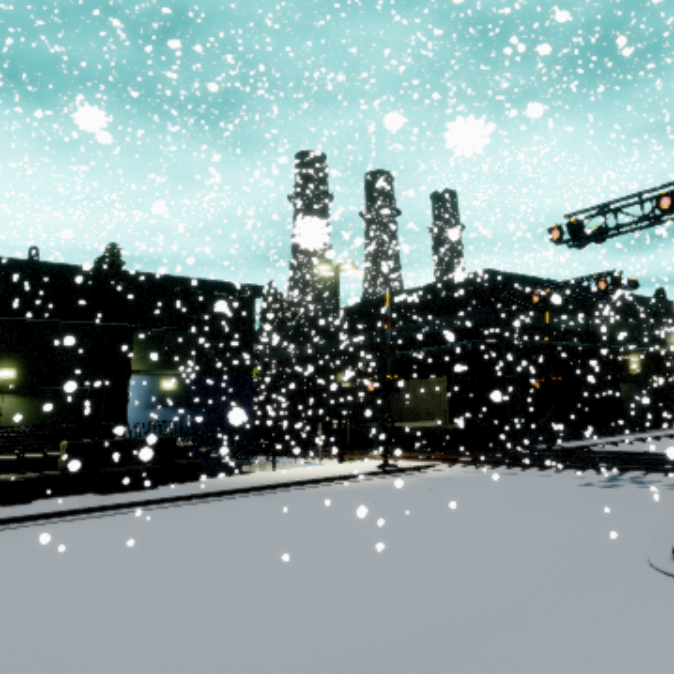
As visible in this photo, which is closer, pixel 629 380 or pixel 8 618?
pixel 8 618

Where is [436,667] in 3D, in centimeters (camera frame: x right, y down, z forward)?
(108, 333, 680)

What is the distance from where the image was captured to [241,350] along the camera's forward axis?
39126mm

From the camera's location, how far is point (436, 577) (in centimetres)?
1027

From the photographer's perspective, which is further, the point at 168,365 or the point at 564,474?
the point at 168,365

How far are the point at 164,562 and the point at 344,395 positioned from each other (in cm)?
2954

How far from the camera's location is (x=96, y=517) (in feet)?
64.4

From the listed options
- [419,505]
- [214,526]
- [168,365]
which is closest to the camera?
[214,526]

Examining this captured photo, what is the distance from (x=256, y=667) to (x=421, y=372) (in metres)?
36.3

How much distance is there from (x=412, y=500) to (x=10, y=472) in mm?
14095

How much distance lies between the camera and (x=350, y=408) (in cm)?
4157

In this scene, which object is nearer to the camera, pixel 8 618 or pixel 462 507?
pixel 8 618

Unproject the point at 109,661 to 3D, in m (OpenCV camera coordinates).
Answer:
(-2.48, 3.54, 7.81)

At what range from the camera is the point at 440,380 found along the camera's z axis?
3470 centimetres

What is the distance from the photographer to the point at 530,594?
29.5ft

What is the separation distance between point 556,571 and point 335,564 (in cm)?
388

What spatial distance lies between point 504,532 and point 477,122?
1289 centimetres

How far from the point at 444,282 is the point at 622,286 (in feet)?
46.0

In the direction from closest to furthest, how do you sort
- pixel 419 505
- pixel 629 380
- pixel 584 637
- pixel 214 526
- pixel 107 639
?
pixel 584 637 → pixel 107 639 → pixel 214 526 → pixel 419 505 → pixel 629 380

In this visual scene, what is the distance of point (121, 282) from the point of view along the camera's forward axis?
3479 cm

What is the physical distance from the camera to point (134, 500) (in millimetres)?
20727

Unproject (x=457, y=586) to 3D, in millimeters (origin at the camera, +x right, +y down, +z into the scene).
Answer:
(1875, 3653, 9660)

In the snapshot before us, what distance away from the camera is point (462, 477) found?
2432 cm
